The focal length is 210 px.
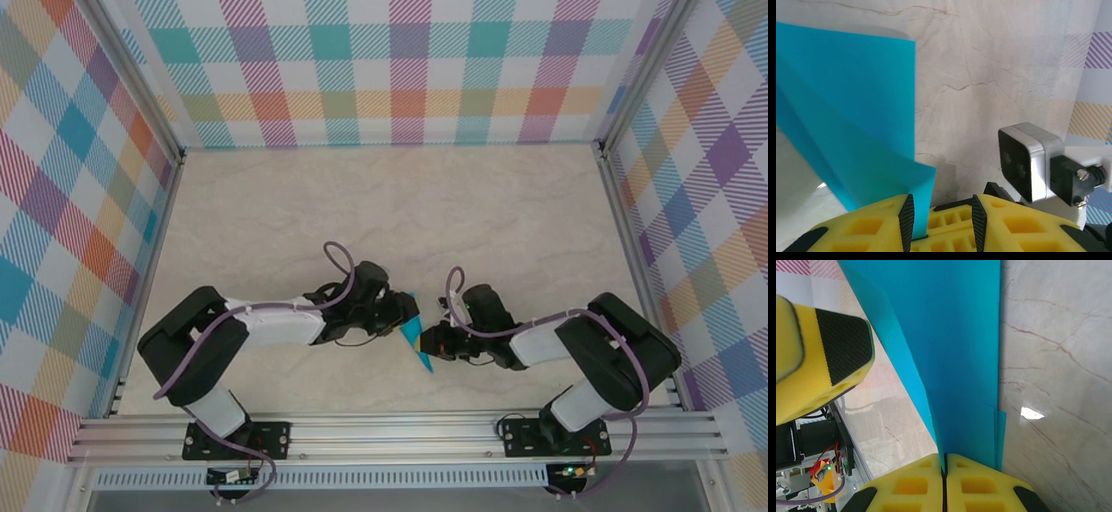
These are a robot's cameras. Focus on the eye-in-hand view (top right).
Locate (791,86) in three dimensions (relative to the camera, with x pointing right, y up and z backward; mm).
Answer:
(-57, 15, -77)

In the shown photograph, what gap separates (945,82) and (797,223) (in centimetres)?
11.3

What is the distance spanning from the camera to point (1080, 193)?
0.107 metres

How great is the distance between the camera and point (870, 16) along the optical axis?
0.095 meters

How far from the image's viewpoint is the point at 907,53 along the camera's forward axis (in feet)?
0.373

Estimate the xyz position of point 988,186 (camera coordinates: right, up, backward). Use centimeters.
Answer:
(4.2, -5.3, -18.1)

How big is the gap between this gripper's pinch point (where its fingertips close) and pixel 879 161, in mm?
39

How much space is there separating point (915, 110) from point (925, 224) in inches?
2.73

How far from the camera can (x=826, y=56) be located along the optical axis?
8.4 cm

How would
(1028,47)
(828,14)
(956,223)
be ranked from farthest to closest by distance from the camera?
(1028,47) > (956,223) > (828,14)

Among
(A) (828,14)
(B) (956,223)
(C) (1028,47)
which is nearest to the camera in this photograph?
(A) (828,14)

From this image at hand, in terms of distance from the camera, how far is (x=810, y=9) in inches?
3.07

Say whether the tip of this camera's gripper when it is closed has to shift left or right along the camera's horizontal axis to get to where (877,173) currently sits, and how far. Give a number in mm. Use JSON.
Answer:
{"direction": "left", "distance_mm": 33}

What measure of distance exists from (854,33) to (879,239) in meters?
0.084

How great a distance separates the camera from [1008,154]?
0.138 meters

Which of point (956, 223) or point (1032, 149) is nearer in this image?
point (1032, 149)

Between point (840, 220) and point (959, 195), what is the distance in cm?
14.0

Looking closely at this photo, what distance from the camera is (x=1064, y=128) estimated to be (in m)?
0.471

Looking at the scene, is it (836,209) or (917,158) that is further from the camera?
(917,158)

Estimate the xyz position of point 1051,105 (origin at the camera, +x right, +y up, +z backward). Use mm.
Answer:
(189, 37, -350)

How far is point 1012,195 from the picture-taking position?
0.952 ft

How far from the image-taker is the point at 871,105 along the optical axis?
0.338 ft

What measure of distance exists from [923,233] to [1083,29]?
1.506ft

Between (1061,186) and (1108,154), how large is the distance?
0.106 ft

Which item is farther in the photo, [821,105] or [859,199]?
[859,199]

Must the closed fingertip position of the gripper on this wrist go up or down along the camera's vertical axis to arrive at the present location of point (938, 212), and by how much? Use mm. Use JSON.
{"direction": "down", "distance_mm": 28}

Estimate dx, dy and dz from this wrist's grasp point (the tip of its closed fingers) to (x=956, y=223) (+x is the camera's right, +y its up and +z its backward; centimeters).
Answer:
(0.9, -3.0, -4.5)
